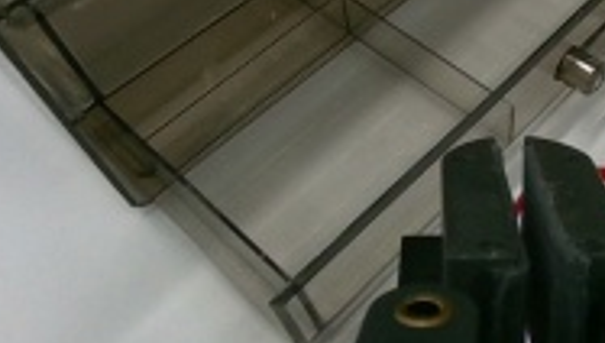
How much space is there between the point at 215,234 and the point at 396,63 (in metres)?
0.08

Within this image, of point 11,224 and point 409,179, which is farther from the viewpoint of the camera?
point 11,224

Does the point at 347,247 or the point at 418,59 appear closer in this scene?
the point at 347,247

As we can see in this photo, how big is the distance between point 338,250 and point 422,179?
0.03m

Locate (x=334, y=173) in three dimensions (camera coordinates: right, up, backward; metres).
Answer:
(0.010, 0.000, -0.205)

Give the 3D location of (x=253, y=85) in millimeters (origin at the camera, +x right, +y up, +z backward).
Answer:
(-13, 25, -215)

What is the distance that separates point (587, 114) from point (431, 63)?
5.0cm

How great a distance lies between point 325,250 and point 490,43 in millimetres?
101

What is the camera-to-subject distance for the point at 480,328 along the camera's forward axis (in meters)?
0.07

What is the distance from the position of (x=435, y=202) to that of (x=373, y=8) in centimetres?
7.8

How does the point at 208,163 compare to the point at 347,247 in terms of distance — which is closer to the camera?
the point at 347,247

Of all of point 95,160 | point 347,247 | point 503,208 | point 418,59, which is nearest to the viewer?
point 503,208

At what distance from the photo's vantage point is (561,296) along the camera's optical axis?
7.3 cm

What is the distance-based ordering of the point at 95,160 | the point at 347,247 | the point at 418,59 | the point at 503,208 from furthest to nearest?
the point at 418,59
the point at 95,160
the point at 347,247
the point at 503,208

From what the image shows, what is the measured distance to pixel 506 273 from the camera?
72mm

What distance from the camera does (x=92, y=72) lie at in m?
0.18

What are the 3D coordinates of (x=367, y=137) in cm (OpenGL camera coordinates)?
(2.0, 1.0, -20.9)

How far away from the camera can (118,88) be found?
184mm

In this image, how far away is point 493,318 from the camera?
0.07 metres

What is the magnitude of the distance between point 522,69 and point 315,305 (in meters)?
0.08

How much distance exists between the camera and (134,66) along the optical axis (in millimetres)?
184

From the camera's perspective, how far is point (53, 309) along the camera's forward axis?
20.2 centimetres

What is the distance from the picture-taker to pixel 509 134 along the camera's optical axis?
0.619 feet
